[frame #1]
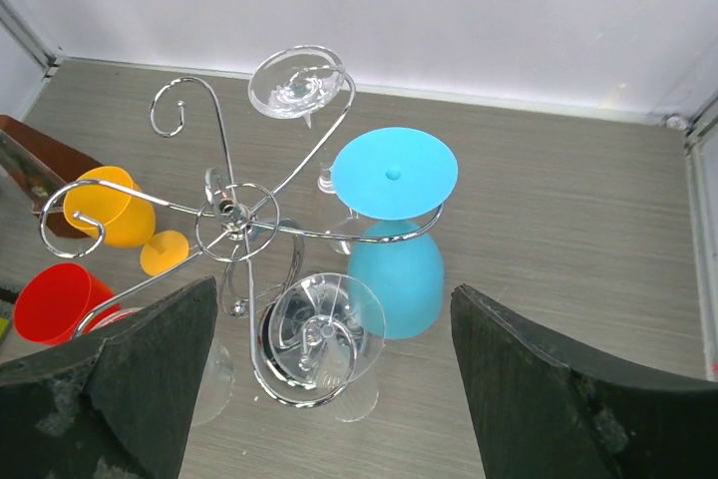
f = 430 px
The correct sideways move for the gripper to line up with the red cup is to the left.
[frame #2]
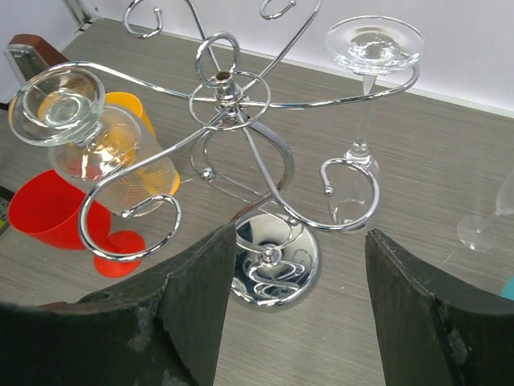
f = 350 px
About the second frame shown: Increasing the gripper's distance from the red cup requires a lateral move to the right.
